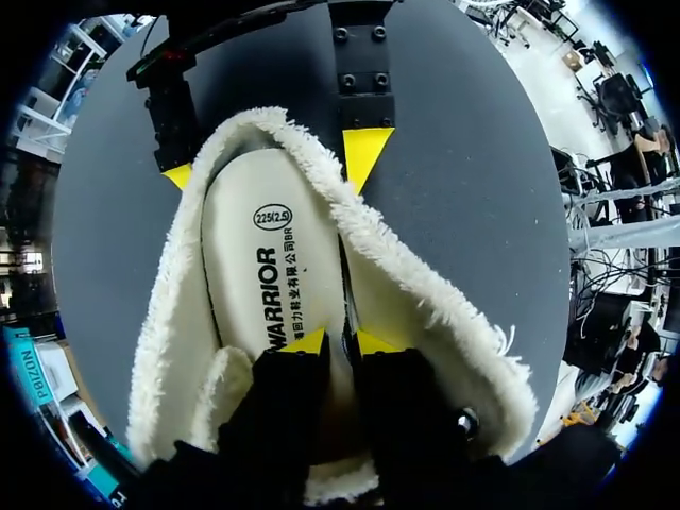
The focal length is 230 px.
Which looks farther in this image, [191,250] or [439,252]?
[439,252]

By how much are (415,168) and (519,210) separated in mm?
85

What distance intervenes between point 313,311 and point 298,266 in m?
0.022

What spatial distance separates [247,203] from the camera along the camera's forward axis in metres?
0.092

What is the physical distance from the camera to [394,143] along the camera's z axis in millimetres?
121

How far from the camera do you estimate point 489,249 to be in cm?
12.1

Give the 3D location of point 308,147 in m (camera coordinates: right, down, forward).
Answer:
(-0.013, -0.039, 0.078)

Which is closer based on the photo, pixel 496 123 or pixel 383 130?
pixel 383 130

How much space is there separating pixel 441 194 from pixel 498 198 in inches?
1.85

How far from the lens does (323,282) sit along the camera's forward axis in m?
0.097

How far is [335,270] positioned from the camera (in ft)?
0.318

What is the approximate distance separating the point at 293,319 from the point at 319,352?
0.024 meters

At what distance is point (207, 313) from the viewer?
80 millimetres

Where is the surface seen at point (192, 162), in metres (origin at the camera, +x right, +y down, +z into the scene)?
(-0.071, -0.042, 0.084)

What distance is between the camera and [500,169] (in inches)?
4.81

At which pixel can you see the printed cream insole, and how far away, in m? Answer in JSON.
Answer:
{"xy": [266, 244], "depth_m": 0.093}

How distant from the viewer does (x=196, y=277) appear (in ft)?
0.234

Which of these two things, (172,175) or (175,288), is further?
(172,175)
